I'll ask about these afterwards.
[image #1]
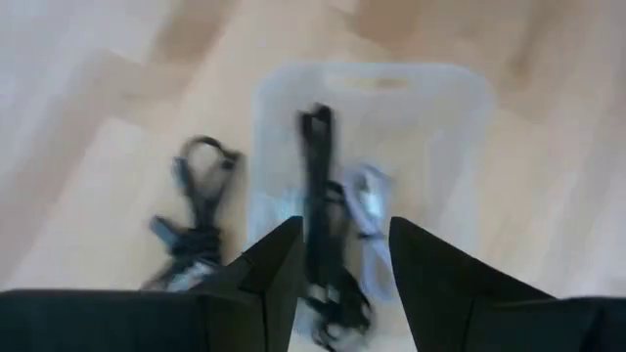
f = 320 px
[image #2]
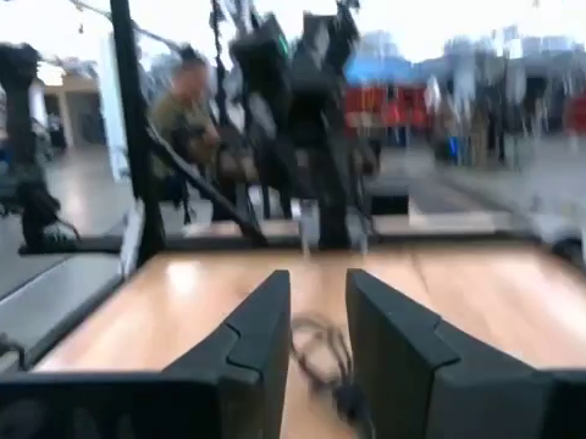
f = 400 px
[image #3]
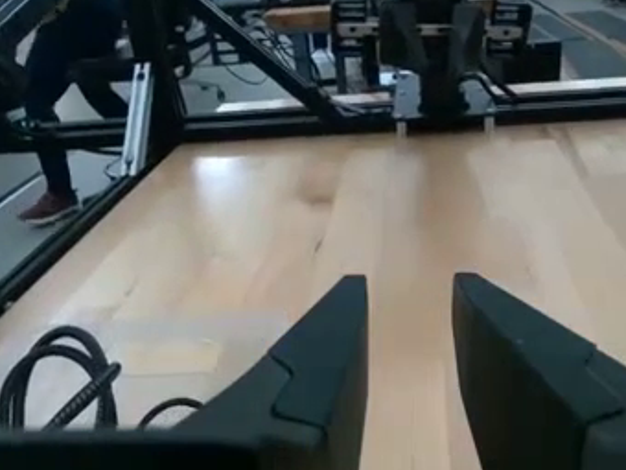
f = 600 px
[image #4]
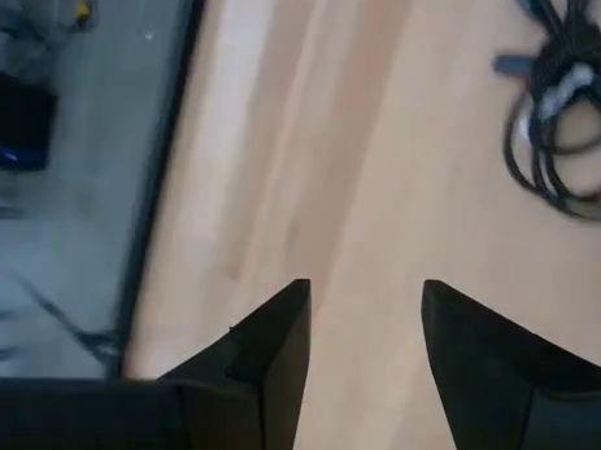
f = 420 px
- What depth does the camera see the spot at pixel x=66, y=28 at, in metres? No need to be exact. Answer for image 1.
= 0.26
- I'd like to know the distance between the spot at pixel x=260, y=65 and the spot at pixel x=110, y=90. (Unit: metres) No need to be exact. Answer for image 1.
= 0.12
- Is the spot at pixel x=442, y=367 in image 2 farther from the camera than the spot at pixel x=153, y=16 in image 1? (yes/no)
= No.
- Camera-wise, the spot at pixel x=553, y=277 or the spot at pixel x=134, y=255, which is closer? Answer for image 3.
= spot at pixel x=553, y=277
